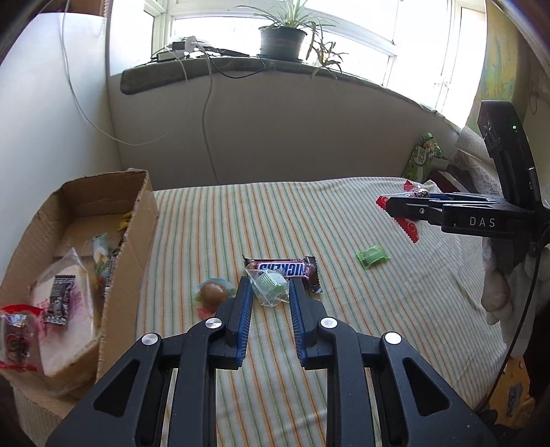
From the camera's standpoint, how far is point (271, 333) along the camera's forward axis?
0.543ft

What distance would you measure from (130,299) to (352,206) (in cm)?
30.5

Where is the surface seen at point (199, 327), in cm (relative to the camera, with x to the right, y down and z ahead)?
(-2.8, 3.9, 7.3)

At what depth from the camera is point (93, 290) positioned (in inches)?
5.79

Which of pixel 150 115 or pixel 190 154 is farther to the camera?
pixel 190 154

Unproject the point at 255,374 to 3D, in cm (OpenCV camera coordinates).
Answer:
(-1.2, 11.4, 13.6)

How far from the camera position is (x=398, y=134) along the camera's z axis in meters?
0.700

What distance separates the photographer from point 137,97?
40.8cm

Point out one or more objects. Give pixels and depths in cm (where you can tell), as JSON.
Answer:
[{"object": "cardboard box", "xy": [131, 241], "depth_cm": 15.1}, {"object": "pale green sweet", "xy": [270, 287], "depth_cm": 10.9}, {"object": "small green packet", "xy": [372, 257], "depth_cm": 23.3}, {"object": "clear wrapper", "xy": [213, 292]}, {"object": "bed", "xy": [344, 224], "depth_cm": 27.6}]

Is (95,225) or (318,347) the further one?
(95,225)

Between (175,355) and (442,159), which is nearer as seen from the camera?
(175,355)

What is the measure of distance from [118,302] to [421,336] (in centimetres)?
28.2

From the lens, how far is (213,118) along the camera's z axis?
0.516 meters

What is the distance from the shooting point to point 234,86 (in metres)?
0.466

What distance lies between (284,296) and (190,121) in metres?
0.564

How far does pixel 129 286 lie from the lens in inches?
5.56

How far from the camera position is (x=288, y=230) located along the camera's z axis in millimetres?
254

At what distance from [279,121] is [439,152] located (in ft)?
2.372
